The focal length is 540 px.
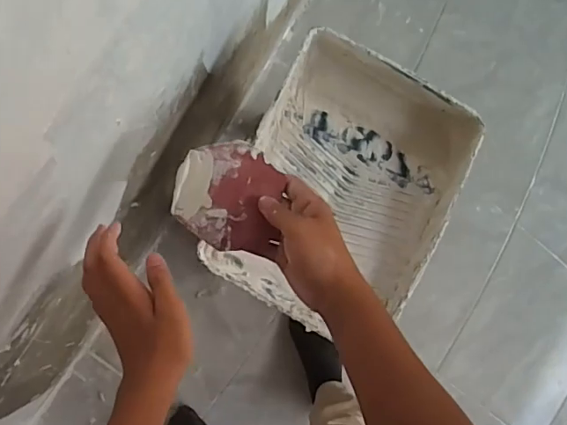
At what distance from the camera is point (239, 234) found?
505 mm

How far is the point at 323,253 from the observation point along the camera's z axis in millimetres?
447

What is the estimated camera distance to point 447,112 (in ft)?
2.437

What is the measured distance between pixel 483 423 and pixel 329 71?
0.916m

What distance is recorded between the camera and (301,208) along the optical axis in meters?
0.492

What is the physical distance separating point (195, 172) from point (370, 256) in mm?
324

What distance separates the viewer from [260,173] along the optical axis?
50.9 centimetres

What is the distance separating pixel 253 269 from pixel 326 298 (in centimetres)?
27.5

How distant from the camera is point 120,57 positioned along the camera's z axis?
43.3 centimetres

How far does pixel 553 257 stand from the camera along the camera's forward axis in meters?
1.254

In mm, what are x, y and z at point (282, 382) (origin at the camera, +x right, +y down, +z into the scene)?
(13, 366, 1151)

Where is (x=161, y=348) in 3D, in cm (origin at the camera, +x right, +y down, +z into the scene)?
(-9.4, 10.9, 41.6)

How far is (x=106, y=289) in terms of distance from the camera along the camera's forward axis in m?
0.440

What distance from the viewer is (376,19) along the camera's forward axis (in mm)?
1280

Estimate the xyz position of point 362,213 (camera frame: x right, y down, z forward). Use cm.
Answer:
(11.1, 0.1, 74.7)
